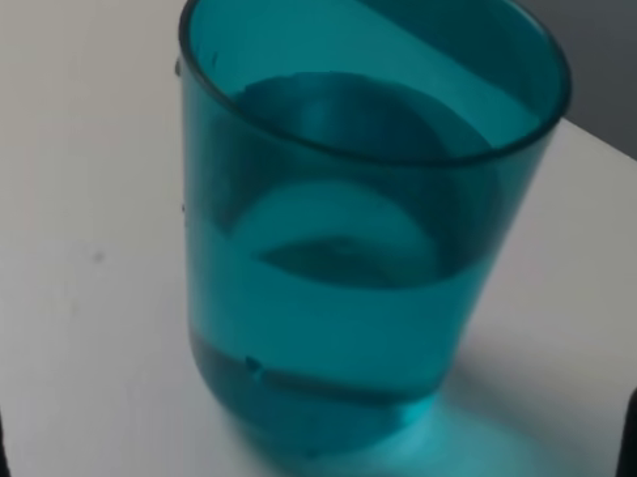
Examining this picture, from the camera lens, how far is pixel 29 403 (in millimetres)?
210

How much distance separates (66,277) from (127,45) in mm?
116

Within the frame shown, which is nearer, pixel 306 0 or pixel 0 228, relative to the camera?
pixel 306 0

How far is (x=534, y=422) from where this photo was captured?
0.225 m

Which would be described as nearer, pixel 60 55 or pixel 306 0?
pixel 306 0

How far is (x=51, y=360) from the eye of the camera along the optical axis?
0.219m

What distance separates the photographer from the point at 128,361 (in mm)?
221

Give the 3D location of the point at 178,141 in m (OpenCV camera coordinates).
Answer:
(-0.050, -0.034, 0.280)

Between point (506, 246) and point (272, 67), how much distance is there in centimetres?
12.1

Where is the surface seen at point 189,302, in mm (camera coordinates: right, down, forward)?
(-34, 17, 207)

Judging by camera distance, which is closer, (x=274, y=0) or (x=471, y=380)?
(x=274, y=0)

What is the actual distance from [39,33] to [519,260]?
0.660ft

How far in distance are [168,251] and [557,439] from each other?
0.410 feet

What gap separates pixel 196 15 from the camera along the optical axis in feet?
0.482

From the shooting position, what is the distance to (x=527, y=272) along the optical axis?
10.25 inches

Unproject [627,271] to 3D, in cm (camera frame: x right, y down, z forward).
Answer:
(10.0, 1.0, 26.6)

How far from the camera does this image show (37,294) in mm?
231

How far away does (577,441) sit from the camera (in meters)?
0.223

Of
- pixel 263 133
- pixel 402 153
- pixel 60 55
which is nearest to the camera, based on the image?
pixel 263 133

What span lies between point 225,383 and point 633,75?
1.026 ft

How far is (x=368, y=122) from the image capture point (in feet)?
0.637

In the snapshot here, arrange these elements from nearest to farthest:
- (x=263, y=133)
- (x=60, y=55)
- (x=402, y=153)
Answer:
(x=263, y=133) < (x=402, y=153) < (x=60, y=55)

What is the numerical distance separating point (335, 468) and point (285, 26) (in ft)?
0.367
